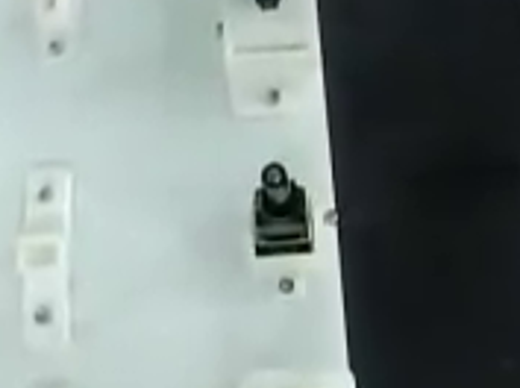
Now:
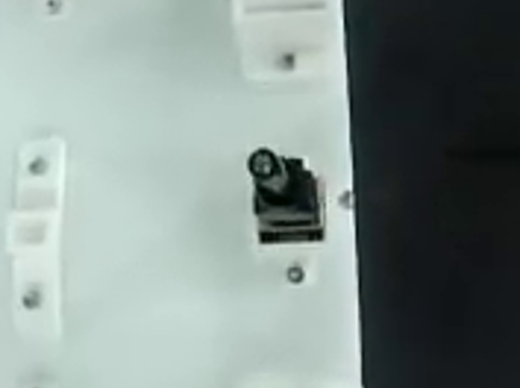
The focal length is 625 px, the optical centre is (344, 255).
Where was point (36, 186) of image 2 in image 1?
[45, 212]
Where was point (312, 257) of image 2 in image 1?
[302, 269]
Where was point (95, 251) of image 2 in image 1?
[102, 270]
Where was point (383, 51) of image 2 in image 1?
[357, 86]
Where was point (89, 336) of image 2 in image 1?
[98, 349]
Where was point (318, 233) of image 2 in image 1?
[308, 246]
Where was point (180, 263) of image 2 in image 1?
[181, 279]
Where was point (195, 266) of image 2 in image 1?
[195, 281]
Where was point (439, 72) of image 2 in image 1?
[408, 104]
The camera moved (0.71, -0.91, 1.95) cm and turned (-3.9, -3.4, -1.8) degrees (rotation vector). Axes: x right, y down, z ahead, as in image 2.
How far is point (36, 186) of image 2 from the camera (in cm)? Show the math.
Same point in image 1: (45, 212)
Lens distortion: too large to triangulate
Depth by eye ≈ 17.1 cm
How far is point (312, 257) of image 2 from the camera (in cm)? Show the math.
Same point in image 1: (302, 269)
Lens distortion: small
Corrected for the turn = (302, 269) rotated by (3.9, 3.4, 1.8) degrees = (339, 226)
Parallax in y = 226 - 257 = -31 px
Pixels from centre = 226 - 255 = -29 px
Depth = (focal length · move down - pixels from centre · move ahead) / parallax = (625 · (-0.91) - (-29) · 1.95) / (-31) = (-568.75 - (-56.55)) / (-31) = -512.2 / (-31) = 16.5 cm
